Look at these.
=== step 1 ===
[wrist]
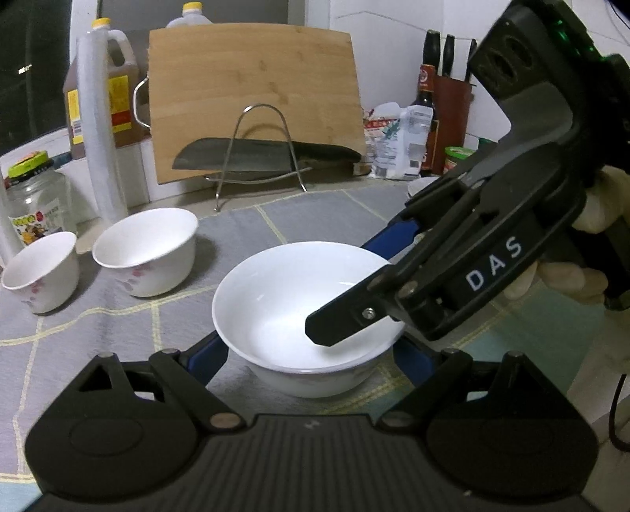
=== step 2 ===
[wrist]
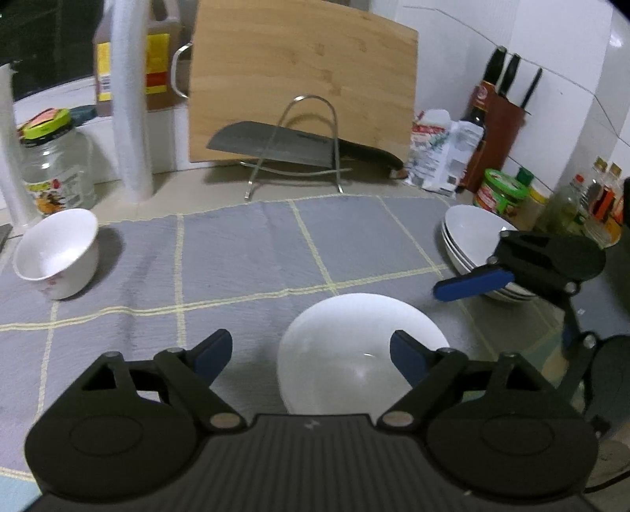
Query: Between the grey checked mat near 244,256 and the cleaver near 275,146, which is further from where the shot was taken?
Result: the cleaver
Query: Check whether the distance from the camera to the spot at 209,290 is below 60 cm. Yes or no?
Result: yes
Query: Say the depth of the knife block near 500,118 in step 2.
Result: approx. 44.2 cm
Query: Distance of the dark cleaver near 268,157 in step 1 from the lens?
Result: approx. 41.1 cm
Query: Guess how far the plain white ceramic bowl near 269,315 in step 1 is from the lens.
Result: approx. 18.8 cm
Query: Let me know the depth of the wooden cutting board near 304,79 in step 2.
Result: approx. 34.3 cm
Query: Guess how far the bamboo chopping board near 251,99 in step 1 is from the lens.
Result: approx. 38.3 cm
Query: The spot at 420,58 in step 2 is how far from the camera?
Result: approx. 43.4 cm
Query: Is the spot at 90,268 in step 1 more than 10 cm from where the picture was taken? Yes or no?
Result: yes
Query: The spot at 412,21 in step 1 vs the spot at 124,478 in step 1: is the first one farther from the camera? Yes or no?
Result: yes
